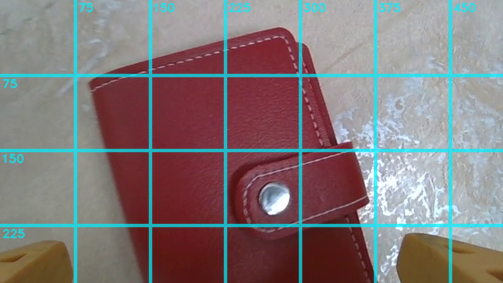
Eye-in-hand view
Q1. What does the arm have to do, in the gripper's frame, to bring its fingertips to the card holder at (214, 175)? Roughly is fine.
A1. 0 centimeters to the left, 1 centimeter up and 2 centimeters forward to get there.

